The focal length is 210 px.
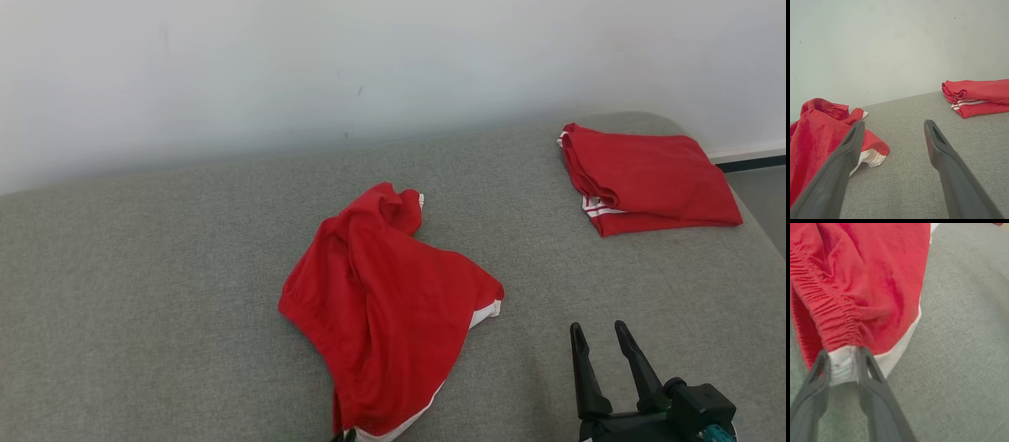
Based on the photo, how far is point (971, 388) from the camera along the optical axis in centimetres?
17.2

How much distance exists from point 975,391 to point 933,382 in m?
0.036

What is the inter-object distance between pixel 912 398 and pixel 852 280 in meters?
0.089

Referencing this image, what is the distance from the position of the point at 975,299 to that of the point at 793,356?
20.8 centimetres

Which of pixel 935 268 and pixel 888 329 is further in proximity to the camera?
pixel 935 268

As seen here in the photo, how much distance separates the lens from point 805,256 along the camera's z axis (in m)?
0.134

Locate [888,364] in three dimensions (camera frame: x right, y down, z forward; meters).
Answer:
(-0.007, 0.021, 0.141)

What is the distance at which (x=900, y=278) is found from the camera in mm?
168

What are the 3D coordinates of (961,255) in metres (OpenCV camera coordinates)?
(0.083, -0.108, 0.328)

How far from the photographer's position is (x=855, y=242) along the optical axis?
164mm

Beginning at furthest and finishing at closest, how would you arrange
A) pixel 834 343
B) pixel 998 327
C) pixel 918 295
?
pixel 998 327
pixel 918 295
pixel 834 343

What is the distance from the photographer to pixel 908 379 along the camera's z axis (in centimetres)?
14.9

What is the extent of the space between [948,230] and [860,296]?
304 mm

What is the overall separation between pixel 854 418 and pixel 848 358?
36 millimetres

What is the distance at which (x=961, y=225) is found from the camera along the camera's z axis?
0.427 meters

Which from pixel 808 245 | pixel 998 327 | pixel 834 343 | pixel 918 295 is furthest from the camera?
pixel 998 327

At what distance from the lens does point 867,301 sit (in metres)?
0.137

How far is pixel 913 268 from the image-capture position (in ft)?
0.653

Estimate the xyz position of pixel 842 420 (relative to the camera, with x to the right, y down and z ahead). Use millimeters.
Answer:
(-31, 50, 111)

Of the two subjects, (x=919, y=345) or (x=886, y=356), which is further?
(x=919, y=345)

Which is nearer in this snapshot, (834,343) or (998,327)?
(834,343)

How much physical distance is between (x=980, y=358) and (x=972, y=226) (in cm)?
34.7

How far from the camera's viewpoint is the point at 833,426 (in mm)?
107
